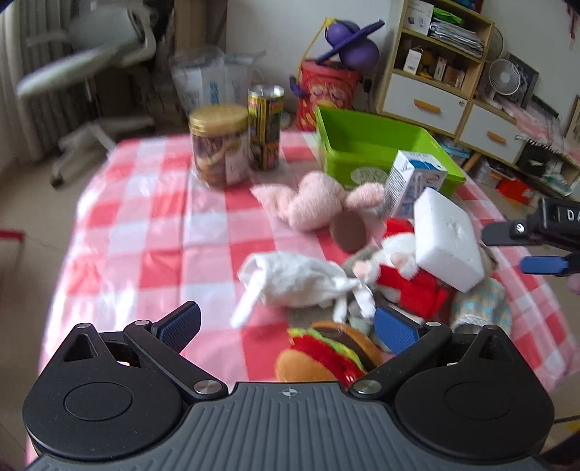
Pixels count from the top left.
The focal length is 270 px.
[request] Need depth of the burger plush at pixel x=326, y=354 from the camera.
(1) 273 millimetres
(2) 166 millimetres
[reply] (2)
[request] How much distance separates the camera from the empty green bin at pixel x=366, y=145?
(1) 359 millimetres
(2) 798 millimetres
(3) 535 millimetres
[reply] (3)
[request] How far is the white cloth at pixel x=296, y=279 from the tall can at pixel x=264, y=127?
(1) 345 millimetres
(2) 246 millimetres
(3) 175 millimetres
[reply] (2)
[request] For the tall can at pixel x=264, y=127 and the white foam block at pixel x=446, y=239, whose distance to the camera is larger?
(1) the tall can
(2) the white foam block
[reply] (1)
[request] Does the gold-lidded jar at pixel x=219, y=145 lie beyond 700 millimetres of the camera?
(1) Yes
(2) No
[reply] (2)
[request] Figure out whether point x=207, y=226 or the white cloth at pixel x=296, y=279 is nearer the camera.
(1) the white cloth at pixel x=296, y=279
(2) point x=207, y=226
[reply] (1)
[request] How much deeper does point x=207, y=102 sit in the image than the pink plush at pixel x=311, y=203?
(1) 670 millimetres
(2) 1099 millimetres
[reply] (1)
